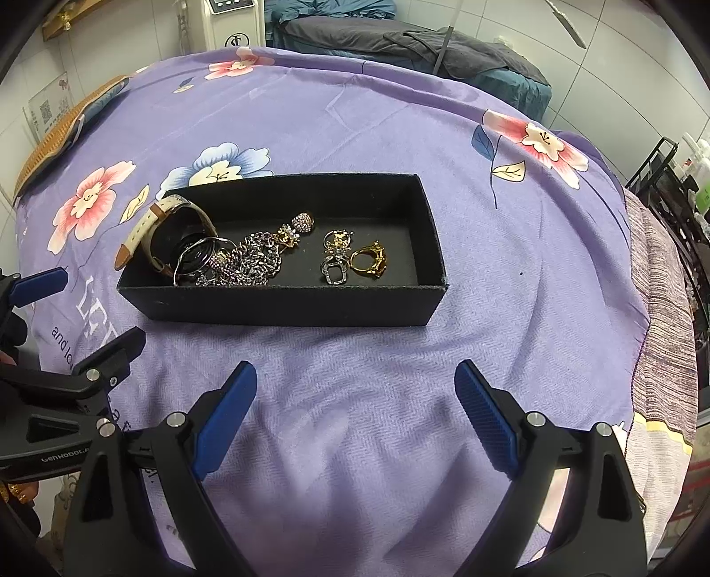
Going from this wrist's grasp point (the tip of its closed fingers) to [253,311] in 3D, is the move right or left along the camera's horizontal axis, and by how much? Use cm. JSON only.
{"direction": "left", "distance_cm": 5.7}

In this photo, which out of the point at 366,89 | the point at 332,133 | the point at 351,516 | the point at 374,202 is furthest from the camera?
the point at 366,89

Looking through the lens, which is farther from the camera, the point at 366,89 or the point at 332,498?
the point at 366,89

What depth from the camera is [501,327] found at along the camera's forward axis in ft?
0.50

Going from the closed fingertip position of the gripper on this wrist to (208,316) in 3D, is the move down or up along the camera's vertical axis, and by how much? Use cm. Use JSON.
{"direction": "up", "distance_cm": 1.9}

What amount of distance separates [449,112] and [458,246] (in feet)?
0.78

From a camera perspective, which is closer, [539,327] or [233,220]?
[539,327]

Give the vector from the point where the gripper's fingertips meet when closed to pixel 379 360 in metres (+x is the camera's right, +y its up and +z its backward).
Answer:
(0.013, -0.004, -0.019)

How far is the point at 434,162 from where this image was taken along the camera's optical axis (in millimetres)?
249

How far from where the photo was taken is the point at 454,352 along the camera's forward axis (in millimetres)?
147

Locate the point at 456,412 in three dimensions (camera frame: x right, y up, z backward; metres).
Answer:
(0.054, -0.066, -0.126)

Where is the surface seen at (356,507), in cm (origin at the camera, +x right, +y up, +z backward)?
(0.1, -10.9, -10.3)

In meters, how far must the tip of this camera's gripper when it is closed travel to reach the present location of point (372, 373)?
0.02

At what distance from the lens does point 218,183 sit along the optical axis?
0.17m

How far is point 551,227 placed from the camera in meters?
0.21

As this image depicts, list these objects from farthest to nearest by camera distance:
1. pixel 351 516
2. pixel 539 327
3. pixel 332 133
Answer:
pixel 332 133, pixel 539 327, pixel 351 516

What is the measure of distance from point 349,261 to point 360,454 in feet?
0.39

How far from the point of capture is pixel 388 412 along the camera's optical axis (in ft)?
0.43

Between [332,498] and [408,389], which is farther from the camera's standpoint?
[408,389]

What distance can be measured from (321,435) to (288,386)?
3.3 cm

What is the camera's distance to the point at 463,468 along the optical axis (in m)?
0.11

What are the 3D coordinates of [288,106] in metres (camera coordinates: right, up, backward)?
(-0.093, 0.254, -0.315)

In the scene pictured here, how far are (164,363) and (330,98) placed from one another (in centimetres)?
38.6

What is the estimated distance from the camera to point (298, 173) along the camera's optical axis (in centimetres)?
24.1

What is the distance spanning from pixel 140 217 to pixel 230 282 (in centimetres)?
15.5

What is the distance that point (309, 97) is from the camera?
0.33 metres

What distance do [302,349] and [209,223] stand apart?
114 millimetres
